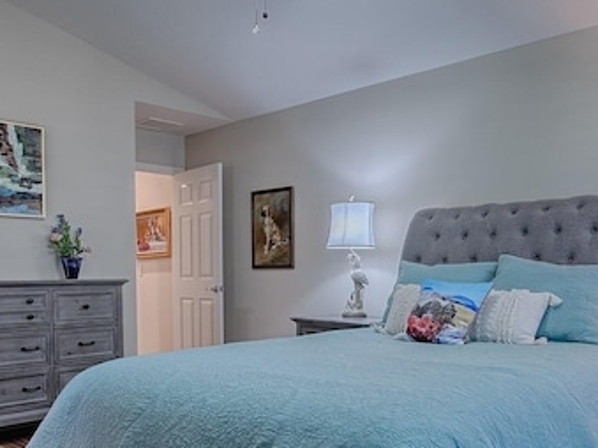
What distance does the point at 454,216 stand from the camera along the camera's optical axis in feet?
12.5

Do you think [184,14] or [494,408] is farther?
[184,14]

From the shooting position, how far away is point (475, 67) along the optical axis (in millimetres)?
3980

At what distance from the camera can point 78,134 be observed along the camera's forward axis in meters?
5.05

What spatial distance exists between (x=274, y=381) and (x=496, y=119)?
9.03 ft

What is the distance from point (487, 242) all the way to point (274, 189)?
2.32 meters

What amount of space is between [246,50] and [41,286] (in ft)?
7.14

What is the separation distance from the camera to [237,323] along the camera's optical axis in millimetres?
5740

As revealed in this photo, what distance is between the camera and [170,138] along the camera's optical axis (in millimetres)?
6474

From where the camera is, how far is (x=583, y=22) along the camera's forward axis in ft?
11.1

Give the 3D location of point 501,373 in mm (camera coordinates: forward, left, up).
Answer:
(1816, -641, -469)

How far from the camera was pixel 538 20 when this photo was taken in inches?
137

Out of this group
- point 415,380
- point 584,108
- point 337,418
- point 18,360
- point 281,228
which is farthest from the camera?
point 281,228

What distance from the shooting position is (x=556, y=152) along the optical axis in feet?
11.6

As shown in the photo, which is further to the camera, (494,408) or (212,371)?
(212,371)

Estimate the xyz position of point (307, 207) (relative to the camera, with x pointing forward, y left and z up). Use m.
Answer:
(5.10, -0.09, 0.13)

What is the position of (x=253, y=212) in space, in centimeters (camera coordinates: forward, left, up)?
(562, 39, 9)

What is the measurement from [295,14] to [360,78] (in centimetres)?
74

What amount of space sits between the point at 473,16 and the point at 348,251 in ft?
6.31

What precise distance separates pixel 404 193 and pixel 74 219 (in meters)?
2.56

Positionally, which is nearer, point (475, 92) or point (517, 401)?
point (517, 401)

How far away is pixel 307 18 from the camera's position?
4.10m

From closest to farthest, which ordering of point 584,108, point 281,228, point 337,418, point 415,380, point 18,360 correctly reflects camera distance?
1. point 337,418
2. point 415,380
3. point 584,108
4. point 18,360
5. point 281,228
